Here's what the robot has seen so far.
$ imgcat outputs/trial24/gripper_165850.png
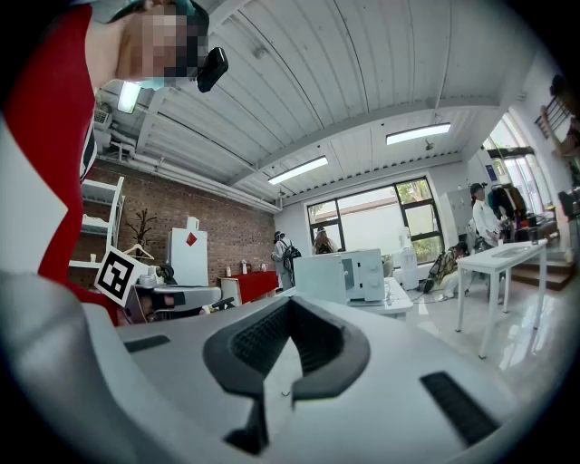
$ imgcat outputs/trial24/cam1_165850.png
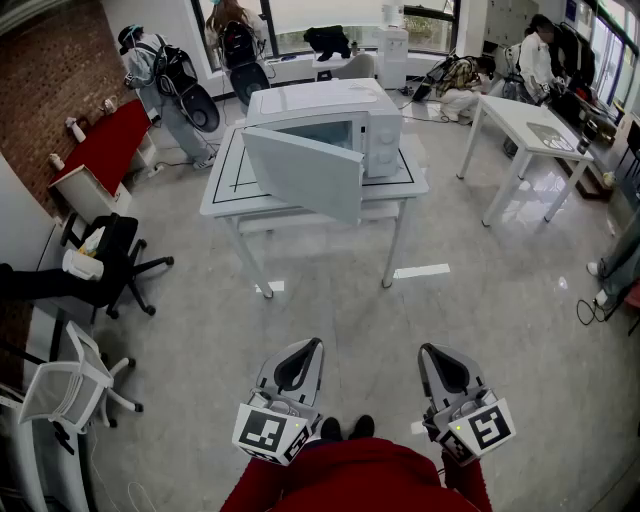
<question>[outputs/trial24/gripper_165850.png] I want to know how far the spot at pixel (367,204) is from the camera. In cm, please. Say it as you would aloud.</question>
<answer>Three hundred thirty-six centimetres</answer>
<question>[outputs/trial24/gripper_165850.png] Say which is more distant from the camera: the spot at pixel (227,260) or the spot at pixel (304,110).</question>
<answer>The spot at pixel (227,260)</answer>
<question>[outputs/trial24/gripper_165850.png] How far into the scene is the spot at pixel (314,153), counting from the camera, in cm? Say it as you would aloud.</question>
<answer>Two hundred thirty-nine centimetres</answer>
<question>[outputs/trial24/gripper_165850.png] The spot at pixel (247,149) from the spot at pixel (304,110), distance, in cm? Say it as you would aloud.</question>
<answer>One hundred thirteen centimetres</answer>
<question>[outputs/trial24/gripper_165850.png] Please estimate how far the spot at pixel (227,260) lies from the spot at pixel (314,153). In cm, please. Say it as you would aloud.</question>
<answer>Two hundred seventy-nine centimetres</answer>
